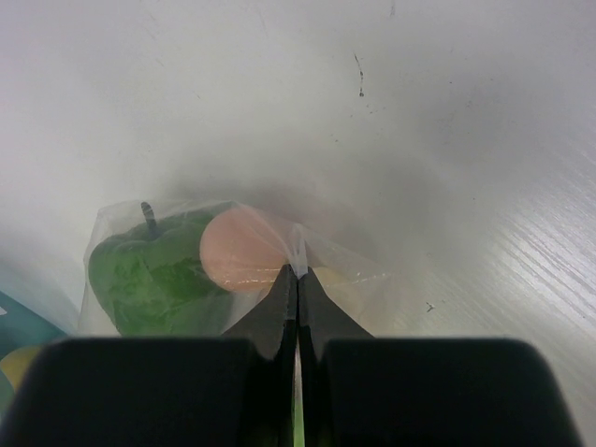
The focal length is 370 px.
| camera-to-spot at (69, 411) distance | 3 cm |
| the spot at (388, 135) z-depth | 19 cm |
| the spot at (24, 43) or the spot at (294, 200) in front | The spot at (294, 200) |
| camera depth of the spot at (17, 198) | 37 cm |
